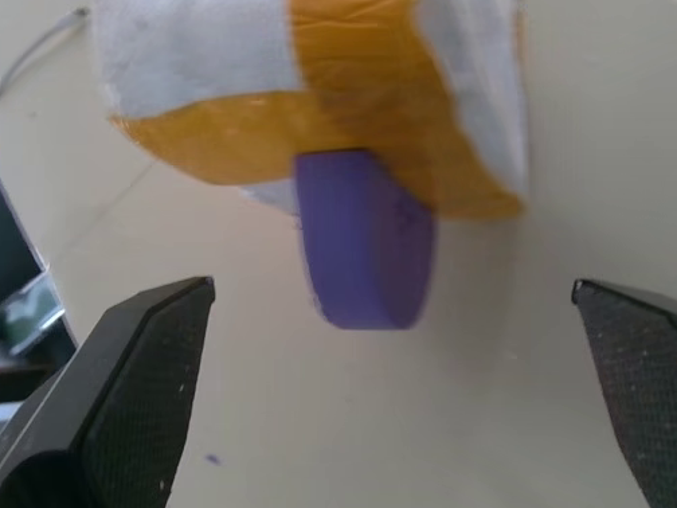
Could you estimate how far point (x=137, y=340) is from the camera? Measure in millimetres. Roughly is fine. 72 millimetres
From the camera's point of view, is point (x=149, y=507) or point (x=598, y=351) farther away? point (x=598, y=351)
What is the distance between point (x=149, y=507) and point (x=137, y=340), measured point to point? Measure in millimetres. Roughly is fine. 23 millimetres
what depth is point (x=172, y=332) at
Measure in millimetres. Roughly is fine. 81 millimetres
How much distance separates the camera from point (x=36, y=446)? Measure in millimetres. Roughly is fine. 57 millimetres
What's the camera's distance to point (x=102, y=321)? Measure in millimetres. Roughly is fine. 76 millimetres
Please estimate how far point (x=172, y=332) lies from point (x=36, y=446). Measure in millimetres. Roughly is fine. 27 millimetres
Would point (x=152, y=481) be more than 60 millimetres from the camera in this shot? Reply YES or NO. YES
